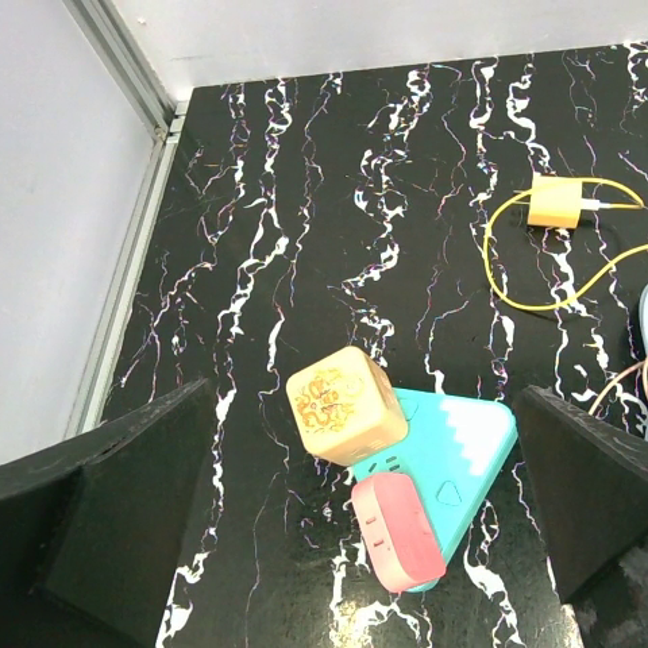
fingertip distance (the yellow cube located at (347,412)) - 17.5 cm.
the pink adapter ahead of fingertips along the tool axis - 2.1 cm.
